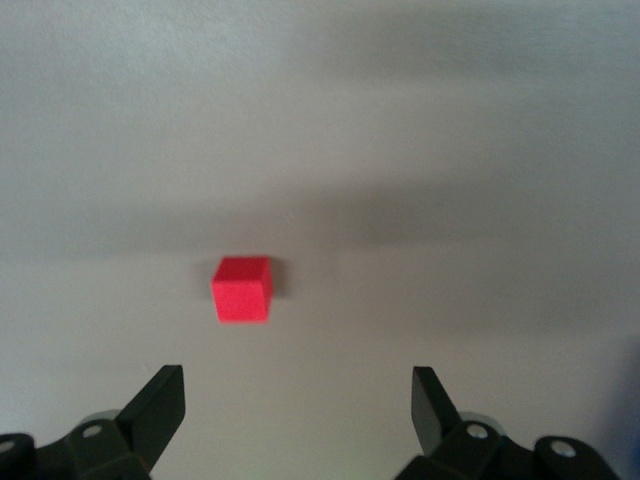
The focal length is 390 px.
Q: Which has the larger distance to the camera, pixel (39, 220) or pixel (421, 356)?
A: pixel (421, 356)
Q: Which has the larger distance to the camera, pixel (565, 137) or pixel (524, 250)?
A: pixel (524, 250)
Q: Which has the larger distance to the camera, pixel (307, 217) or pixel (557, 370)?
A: pixel (557, 370)
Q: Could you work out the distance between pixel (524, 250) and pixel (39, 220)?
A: 35.3 cm
